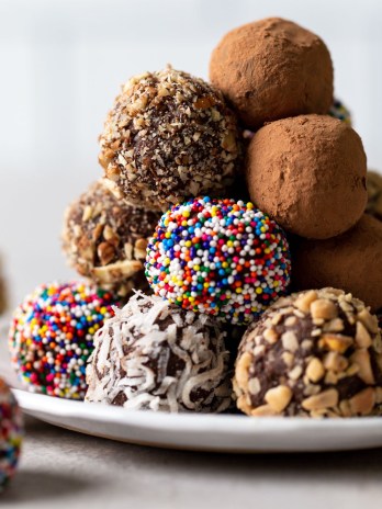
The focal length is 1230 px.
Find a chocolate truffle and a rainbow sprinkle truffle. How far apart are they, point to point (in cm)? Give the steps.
Chocolate truffle: pixel (169, 140), depth: about 27.0 cm
Rainbow sprinkle truffle: pixel (218, 259), depth: about 26.2 cm
Difference in the image plane: about 2.8 cm
Depth difference = 27.0 - 26.2 = 0.8 cm
Distance = sqrt(difference in the image plane^2 + depth difference^2) = sqrt(2.8^2 + 0.8^2) = 2.9 cm
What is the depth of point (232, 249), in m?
0.26
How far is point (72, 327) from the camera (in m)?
0.30
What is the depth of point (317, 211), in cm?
26.6
